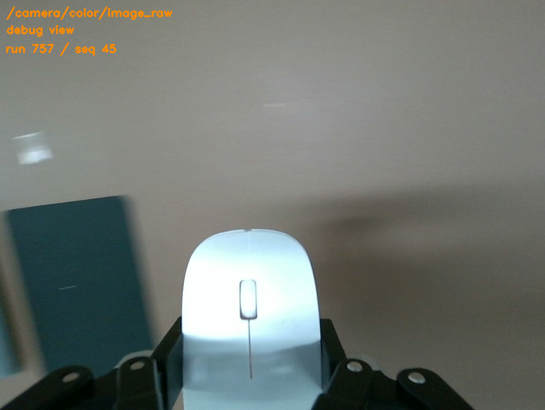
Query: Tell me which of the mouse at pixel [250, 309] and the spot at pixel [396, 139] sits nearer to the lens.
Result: mouse at pixel [250, 309]
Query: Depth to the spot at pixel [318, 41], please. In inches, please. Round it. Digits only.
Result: 11
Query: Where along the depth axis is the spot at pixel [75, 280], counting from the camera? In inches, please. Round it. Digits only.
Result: 14
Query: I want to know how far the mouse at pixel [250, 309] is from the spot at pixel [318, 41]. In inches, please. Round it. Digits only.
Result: 9
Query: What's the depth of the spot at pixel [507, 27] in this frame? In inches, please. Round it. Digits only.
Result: 10
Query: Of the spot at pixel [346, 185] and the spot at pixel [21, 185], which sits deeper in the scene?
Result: spot at pixel [21, 185]
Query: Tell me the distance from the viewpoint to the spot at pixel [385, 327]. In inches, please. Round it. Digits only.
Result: 12
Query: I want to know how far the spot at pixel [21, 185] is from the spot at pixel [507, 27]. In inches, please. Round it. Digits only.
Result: 19
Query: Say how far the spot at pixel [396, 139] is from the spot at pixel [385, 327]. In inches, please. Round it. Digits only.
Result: 7
